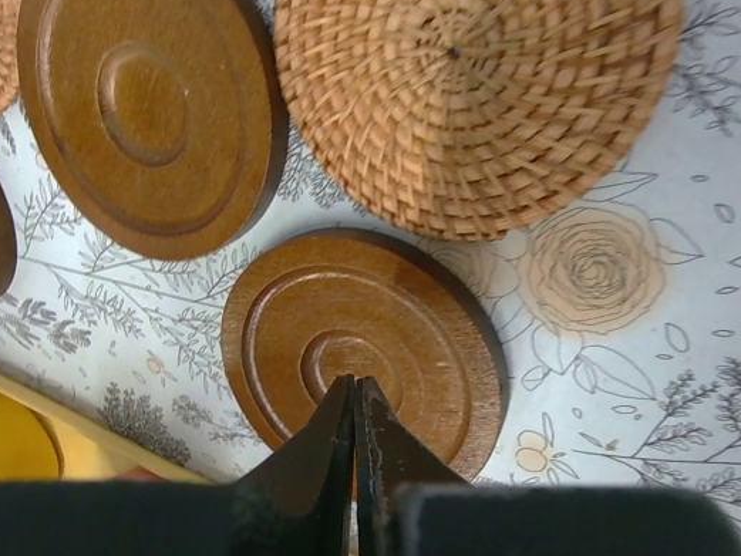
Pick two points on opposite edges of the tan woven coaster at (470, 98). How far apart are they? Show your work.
True size ≈ 10.1 cm
Edge pixels: (289, 103), (654, 103)
Size in pixels = 654 - 289 = 365 px
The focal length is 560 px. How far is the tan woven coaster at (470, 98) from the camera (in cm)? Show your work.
Distance from the camera = focal length * true size / size in pixels = 560 * 10.1 / 365 = 15.5 cm
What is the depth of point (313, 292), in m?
0.19
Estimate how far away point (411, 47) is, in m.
0.15
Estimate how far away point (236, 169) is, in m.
0.18
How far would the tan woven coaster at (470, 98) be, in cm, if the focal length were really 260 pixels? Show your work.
Distance from the camera = focal length * true size / size in pixels = 260 * 10.1 / 365 = 7.2 cm
